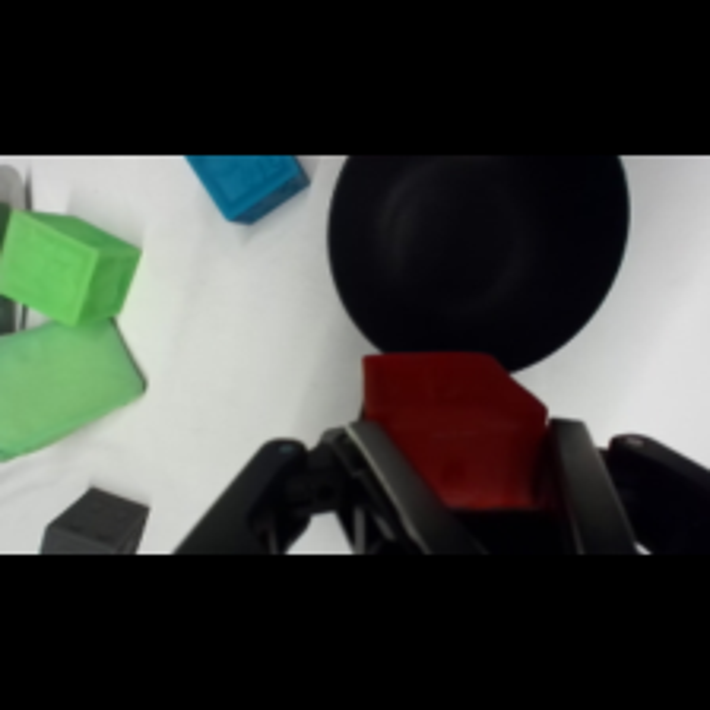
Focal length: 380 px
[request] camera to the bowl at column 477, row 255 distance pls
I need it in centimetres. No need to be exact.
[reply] 29 cm.
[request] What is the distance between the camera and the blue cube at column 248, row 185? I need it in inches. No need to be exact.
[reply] Estimated at 9 in.
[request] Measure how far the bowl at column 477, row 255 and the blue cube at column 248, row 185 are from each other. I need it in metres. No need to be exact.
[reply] About 0.17 m.
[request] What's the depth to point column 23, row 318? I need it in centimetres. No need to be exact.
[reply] Close to 31 cm.
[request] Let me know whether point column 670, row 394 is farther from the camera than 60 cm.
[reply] No.
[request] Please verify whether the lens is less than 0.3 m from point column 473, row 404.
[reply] Yes.
